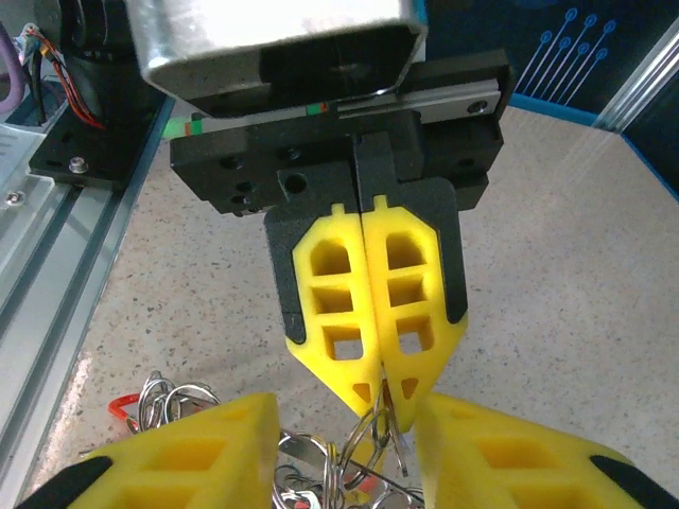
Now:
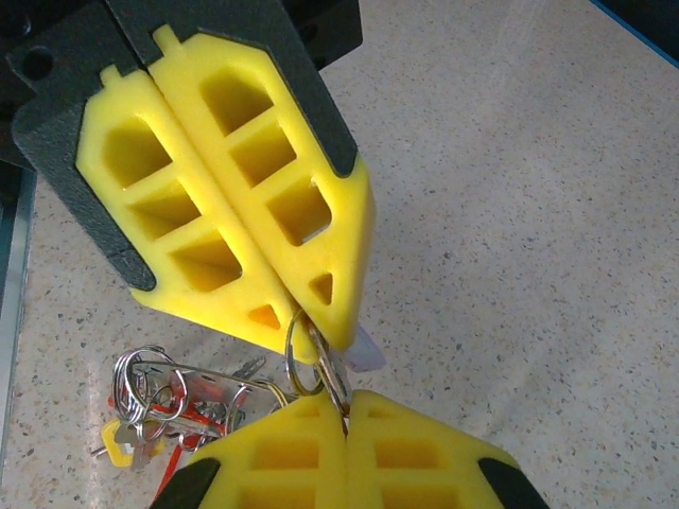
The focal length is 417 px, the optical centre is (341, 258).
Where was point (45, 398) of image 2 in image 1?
[104, 368]
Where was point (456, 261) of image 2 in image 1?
[488, 359]
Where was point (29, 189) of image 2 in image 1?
[137, 184]
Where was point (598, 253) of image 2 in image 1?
[618, 392]
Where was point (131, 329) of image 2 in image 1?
[191, 330]
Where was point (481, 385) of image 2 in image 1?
hidden
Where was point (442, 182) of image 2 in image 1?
[489, 285]
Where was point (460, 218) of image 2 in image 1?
[499, 322]
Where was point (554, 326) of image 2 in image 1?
hidden
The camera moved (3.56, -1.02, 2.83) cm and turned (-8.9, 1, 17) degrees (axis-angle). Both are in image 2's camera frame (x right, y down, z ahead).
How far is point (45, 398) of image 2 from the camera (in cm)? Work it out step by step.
Same point in image 1: (104, 368)
Lens distortion: small
Without the rotation = (104, 368) rotated by (8.9, -1, -17) degrees = (136, 365)
Disparity in x = 136 − 45 = 91 px
Pixels from centre = 136 − 341 = -205 px
Depth = (focal length × move right − pixels from centre × move ahead) ÷ disparity = (417 × 3.56 − (-205) × 2.83) ÷ 91 = (1484.52 − (-580.15)) ÷ 91 = 2064.67 ÷ 91 = 22.7 cm
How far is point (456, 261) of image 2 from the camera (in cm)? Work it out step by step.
Same point in image 1: (488, 359)
Lens distortion: small
Without the rotation = (488, 359) rotated by (8.9, -1, -17) degrees = (491, 248)
Disparity in x = 491 − 456 = 35 px
Pixels from centre = 491 − 341 = 150 px
Depth = (focal length × move right − pixels from centre × move ahead) ÷ disparity = (417 × 3.56 − 150 × 2.83) ÷ 35 = (1484.52 − 424.5) ÷ 35 = 1060.02 ÷ 35 = 30.3 cm
